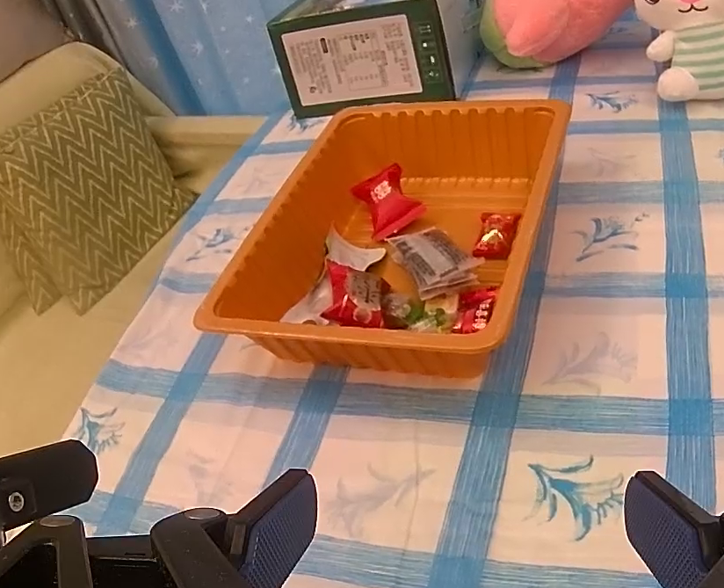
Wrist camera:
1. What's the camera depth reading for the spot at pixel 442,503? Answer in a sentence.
The spot at pixel 442,503 sits about 0.35 meters away.
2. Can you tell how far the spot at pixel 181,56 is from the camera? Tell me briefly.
About 1.46 meters.
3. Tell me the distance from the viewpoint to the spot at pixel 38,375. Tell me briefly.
About 1.15 meters.
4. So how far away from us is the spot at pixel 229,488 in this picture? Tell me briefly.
Maybe 0.40 meters.
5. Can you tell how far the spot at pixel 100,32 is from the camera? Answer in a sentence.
It's about 1.46 meters away.
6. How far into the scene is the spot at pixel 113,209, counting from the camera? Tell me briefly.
About 1.29 meters from the camera.
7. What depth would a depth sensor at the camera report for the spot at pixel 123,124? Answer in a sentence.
The depth is 1.31 meters.
